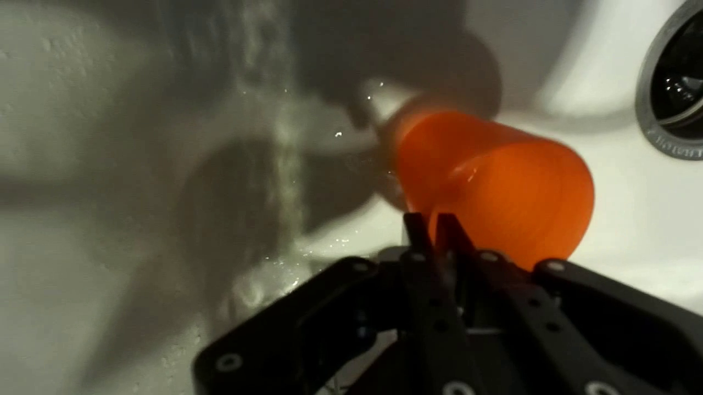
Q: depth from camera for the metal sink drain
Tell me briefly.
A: 25.9 centimeters, roughly.
